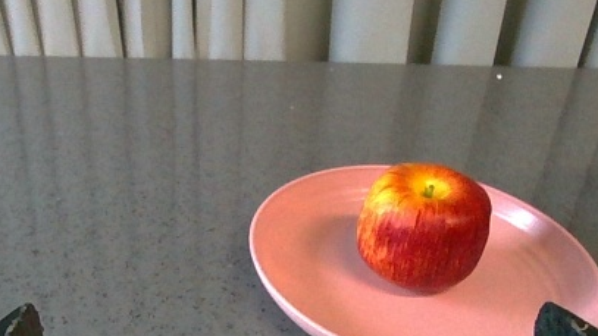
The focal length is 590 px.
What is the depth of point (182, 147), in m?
0.52
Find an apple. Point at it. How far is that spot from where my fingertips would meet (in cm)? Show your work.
Where the fingertips would meet: pixel (277, 312), depth ~ 10.2 cm
Apple: pixel (423, 223), depth ~ 30.1 cm
Forward = object depth - fingertip depth = 30.1 - 10.2 = 19.9 cm
Right of the fingertips ~ 9.3 cm
Down from the fingertips ~ -0.3 cm
Total distance = sqrt(forward**2 + right**2 + down**2) = sqrt(19.9**2 + 9.3**2 + (-0.3)**2) = 22.0 cm
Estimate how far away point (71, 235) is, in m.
0.39
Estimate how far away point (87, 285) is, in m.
0.35
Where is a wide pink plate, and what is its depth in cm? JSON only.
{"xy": [466, 335], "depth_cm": 31.0}
